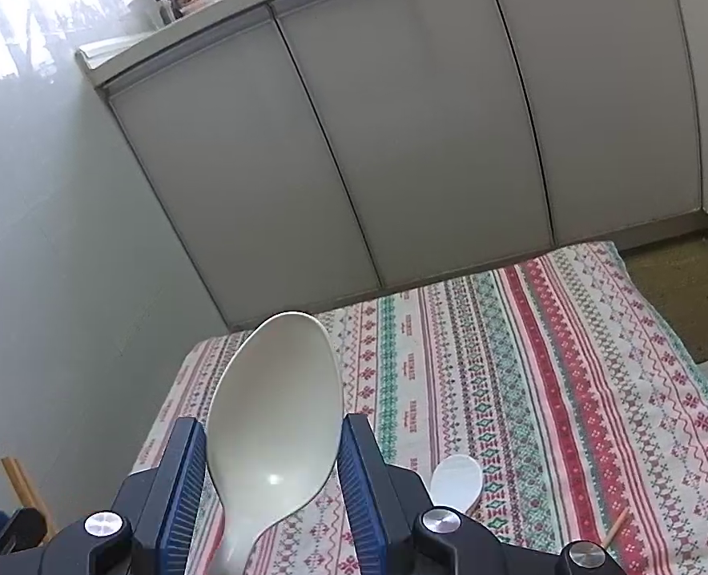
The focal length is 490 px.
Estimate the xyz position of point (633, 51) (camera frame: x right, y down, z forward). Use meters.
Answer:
(0.571, -0.460, 0.783)

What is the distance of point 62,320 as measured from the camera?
26.40 inches

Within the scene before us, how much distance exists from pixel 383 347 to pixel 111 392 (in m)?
0.488

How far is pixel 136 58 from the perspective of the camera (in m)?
0.829

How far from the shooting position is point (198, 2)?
1.216 metres

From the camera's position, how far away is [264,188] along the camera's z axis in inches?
39.26

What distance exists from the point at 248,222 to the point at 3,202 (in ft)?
1.754

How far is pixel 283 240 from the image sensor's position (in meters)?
1.060

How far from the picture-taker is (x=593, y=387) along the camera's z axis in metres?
0.409

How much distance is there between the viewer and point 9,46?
0.629 m

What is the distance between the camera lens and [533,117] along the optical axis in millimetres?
881

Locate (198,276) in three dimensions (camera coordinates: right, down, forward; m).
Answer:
(-0.363, -0.026, 1.116)

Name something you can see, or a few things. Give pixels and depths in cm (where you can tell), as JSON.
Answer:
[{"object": "striped cloth", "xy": [590, 399], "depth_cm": 39.4}, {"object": "smaller white spoon", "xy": [454, 483], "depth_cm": 37.5}, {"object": "doormat", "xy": [702, 295]}]

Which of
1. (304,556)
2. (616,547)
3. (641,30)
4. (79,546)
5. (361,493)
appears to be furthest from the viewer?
(641,30)

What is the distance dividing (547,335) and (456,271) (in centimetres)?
59.6

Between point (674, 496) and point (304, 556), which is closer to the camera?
point (674, 496)

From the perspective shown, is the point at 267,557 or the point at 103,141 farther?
the point at 103,141

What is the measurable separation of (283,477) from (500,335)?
434 millimetres
